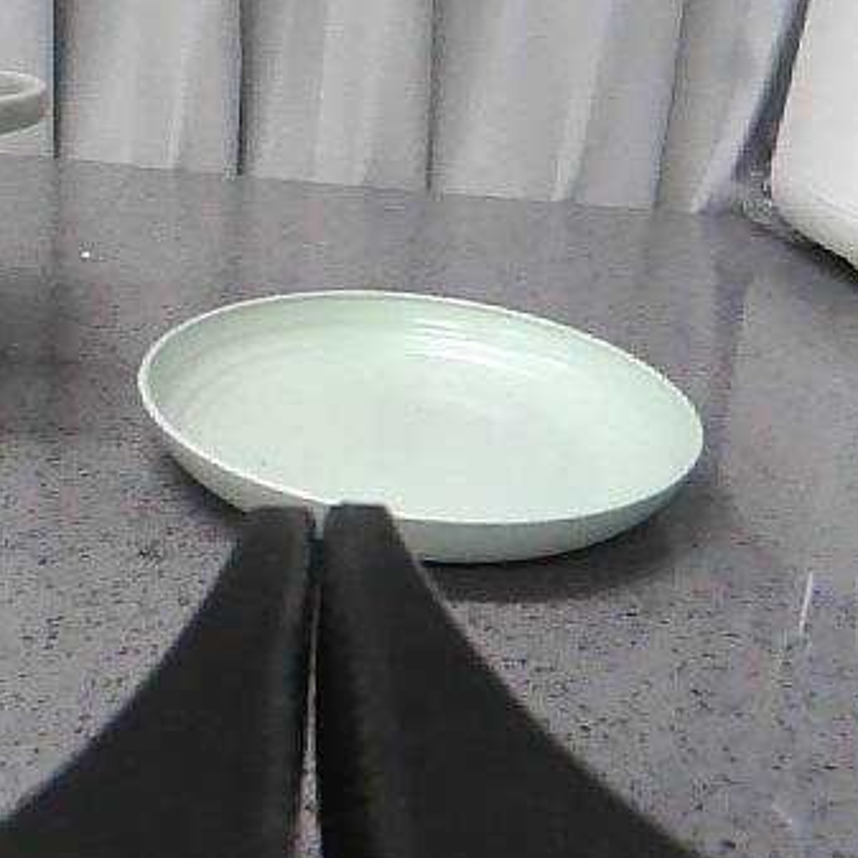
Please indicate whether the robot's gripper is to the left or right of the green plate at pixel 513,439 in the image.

Left.

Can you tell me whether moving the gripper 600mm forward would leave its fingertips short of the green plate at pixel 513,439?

No.

